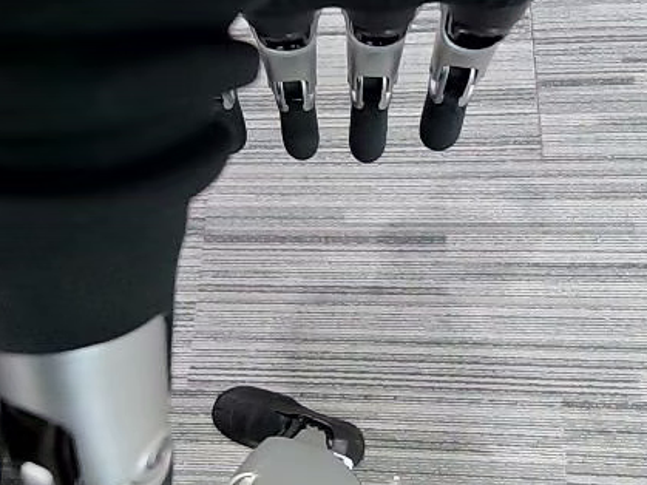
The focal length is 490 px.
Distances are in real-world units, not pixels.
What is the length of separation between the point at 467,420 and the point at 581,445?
0.415ft

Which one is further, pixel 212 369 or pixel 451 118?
pixel 212 369

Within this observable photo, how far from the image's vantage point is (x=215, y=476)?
564 mm

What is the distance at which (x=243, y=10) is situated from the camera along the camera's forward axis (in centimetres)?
6.6

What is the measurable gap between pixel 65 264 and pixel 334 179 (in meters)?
0.604

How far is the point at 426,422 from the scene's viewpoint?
22.00 inches

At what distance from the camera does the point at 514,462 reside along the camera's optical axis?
537mm

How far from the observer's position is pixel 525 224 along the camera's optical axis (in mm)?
615

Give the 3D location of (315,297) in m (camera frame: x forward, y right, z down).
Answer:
(0.613, -0.010, 0.069)

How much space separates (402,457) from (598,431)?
0.729 feet

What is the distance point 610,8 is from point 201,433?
785 millimetres

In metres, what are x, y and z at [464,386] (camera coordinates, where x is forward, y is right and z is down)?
(0.565, 0.165, 0.170)

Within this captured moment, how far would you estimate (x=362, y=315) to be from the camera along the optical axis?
60.1 centimetres

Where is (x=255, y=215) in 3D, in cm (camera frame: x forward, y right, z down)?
(65.2, -9.1, -3.6)

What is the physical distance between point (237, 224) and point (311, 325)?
0.549ft

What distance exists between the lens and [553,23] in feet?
2.274

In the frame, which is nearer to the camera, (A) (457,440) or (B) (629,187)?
(A) (457,440)

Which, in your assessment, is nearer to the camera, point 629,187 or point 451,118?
point 451,118

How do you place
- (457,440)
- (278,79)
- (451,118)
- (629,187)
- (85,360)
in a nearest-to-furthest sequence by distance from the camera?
1. (85,360)
2. (278,79)
3. (451,118)
4. (457,440)
5. (629,187)

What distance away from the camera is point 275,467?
32.6 cm

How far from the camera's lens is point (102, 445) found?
7.9 centimetres

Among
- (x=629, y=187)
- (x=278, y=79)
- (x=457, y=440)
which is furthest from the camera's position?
(x=629, y=187)

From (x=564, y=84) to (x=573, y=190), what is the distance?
153 millimetres
